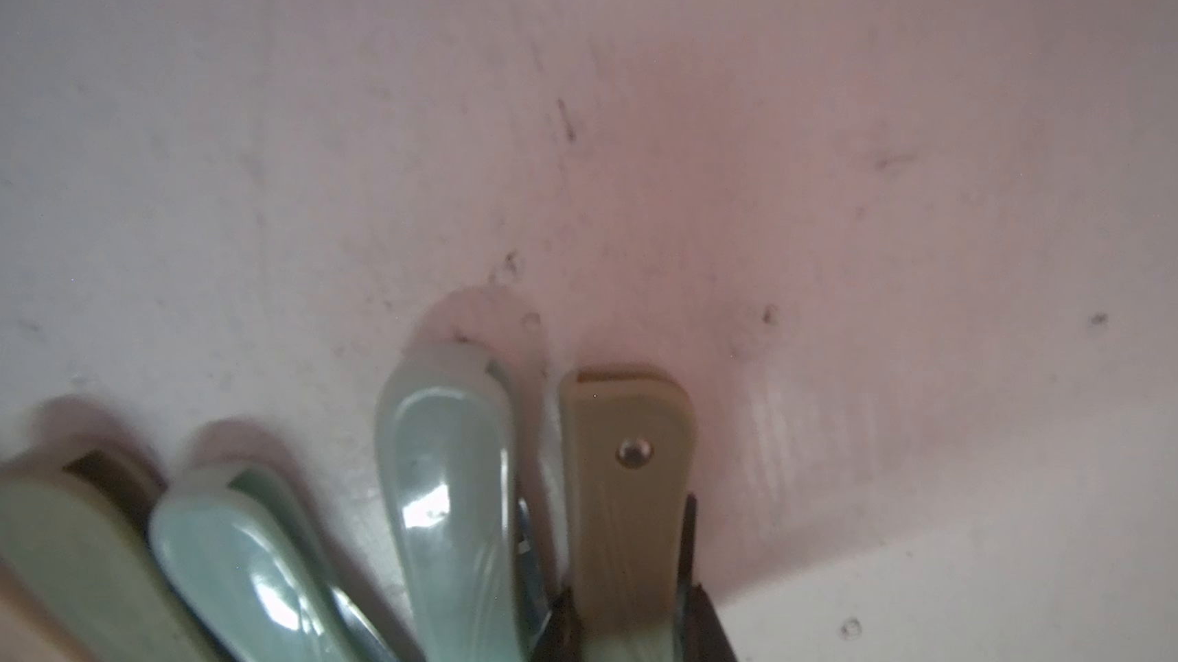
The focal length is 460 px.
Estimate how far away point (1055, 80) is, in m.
0.064
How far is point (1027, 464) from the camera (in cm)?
8.7
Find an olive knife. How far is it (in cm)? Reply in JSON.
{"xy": [629, 471], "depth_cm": 7.5}
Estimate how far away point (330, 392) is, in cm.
7.7
